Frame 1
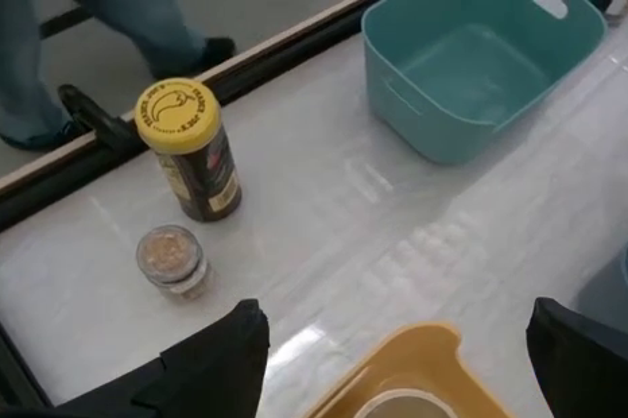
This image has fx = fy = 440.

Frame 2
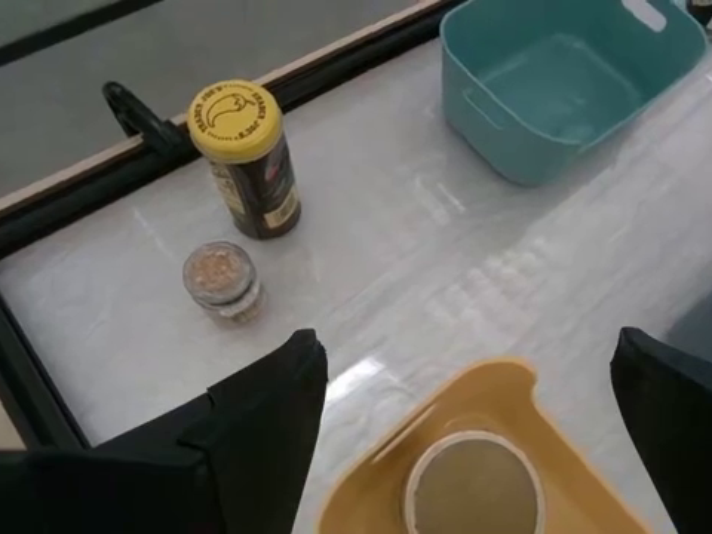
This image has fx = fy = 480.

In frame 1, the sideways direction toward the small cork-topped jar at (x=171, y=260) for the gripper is left.
